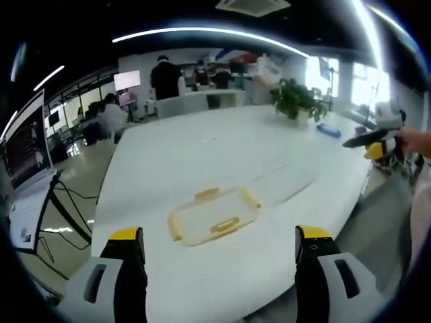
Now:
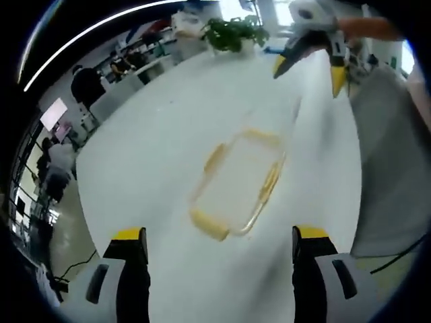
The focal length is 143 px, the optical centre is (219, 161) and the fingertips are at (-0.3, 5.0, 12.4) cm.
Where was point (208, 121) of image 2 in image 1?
[226, 167]
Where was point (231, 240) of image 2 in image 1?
[179, 245]
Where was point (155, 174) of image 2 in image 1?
[168, 181]
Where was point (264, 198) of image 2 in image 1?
[215, 234]
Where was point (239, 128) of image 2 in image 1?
[242, 184]
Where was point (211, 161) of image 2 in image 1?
[204, 194]
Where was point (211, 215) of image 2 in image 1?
[180, 224]
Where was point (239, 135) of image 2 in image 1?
[237, 189]
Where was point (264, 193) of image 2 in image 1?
[216, 231]
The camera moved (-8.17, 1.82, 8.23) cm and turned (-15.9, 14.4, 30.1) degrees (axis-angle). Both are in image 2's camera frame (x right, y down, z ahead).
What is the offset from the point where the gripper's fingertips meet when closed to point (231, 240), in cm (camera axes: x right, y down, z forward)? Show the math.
Same point in image 1: (179, 245)
Lens distortion: significant, but it mostly cancels in the depth
Without the rotation = (179, 245) rotated by (15.9, -14.4, -30.1) degrees = (183, 219)
Disparity in x = 183 - 231 = -48 px
Pixels from centre = 183 - 219 = -36 px
Depth = (focal length * move right - pixels from centre * move ahead) / disparity = (143 * (-8.17) - (-36) * 8.23) / (-48) = (-1168.31 - (-296.28)) / (-48) = -872.03 / (-48) = 18.2 cm
Right of the camera: about 1.8 cm
Down from the camera: about 11.3 cm
Offset = (right, down, depth) - fingertips = (1.8, 11.3, 18.2) - (-0.3, 5.0, 12.4) = (2.1, 6.3, 5.8) cm
Between the fingers? no
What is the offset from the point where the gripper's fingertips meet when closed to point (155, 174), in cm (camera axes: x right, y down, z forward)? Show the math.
Same point in image 1: (168, 181)
Lens distortion: too large to triangulate
Depth by eye: about 29.0 cm
Right of the camera: about -14.1 cm
Down from the camera: about 2.9 cm
Offset = (right, down, depth) - fingertips = (-14.1, 2.9, 29.0) - (-0.3, 5.0, 12.4) = (-13.8, -2.1, 16.6) cm
Between the fingers? no
